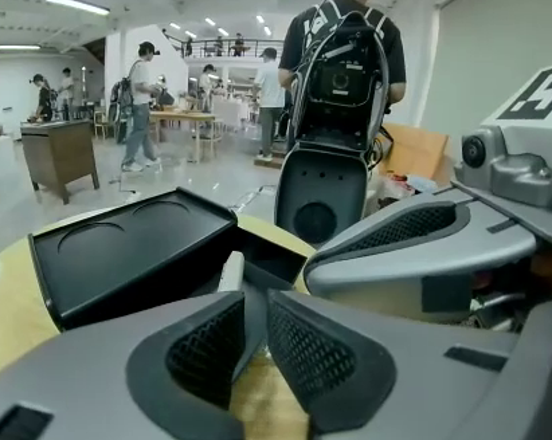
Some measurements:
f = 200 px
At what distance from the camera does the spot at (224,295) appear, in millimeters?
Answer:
106 mm
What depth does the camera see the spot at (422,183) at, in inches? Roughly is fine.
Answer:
53 in
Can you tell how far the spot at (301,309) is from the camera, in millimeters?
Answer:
96 mm
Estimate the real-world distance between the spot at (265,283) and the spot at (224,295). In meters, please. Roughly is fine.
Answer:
0.19 m
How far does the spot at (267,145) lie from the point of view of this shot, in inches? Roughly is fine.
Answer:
124 in
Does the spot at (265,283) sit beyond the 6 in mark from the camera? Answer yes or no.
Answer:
Yes
